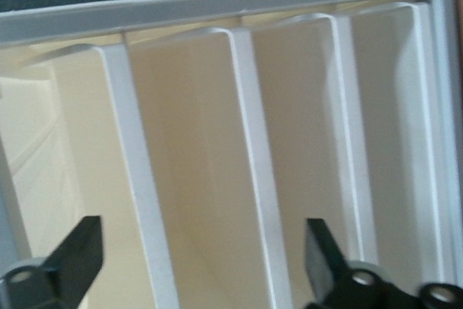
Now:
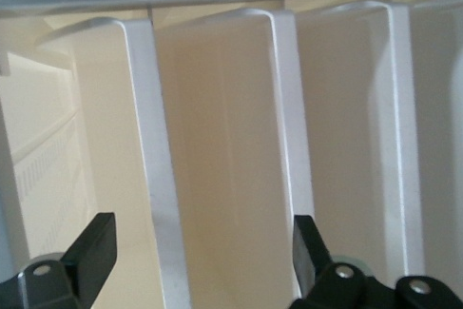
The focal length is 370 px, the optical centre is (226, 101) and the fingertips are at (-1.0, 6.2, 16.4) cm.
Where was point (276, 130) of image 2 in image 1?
[241, 131]
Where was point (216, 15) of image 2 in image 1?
[182, 33]
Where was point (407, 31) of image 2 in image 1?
[349, 38]
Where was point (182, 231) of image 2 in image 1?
[164, 226]
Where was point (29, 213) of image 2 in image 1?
[26, 216]
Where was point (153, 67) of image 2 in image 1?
[129, 85]
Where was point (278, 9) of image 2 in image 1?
[236, 26]
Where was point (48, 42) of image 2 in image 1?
[33, 64]
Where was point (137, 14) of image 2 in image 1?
[112, 39]
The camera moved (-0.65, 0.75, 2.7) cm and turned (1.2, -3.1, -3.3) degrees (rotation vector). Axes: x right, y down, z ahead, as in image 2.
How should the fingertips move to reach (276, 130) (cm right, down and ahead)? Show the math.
In image 1: (241, 131)
Lens distortion: small
With the camera's turn undone = (241, 131) rotated by (-1.2, 3.1, 3.3) degrees = (259, 140)
Shift in x = 259 - 276 = -17 px
Pixels from centre = 259 - 226 = 33 px
Depth = (focal length * move right - pixels from centre * move ahead) / shift = (370 * (-0.65) - 33 * 2.7) / (-17) = (-240.5 - 89.1) / (-17) = -329.6 / (-17) = 19.4 cm
Right of the camera = (x - centre x) * depth / focal length = (276 - 226) * 19.4 / 370 = 2.6 cm
Down from the camera = (y - centre y) * depth / focal length = (130 - 101) * 19.4 / 370 = 1.5 cm
Offset = (right, down, depth) - fingertips = (2.6, 1.5, 19.4) - (-1.0, 6.2, 16.4) = (3.6, -4.7, 3.0) cm
Between the fingers? no
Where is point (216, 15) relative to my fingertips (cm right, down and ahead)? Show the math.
In image 1: (182, 33)
Lens distortion: small
With the camera's turn undone = (182, 33) rotated by (-1.2, 3.1, 3.3) degrees = (206, 39)
Shift in y = 39 - 15 = 24 px
Pixels from centre = 39 - 101 = -62 px
Depth = (focal length * move down - pixels from centre * move ahead) / shift = (370 * 0.75 - (-62) * 2.7) / 24 = (277.5 - (-167.4)) / 24 = 444.9 / 24 = 18.5 cm
Right of the camera = (x - centre x) * depth / focal length = (216 - 226) * 18.5 / 370 = -0.5 cm
Down from the camera = (y - centre y) * depth / focal length = (15 - 101) * 18.5 / 370 = -4.3 cm
Offset = (right, down, depth) - fingertips = (-0.5, -4.3, 18.5) - (-1.0, 6.2, 16.4) = (0.5, -10.5, 2.1) cm
Between the fingers? no
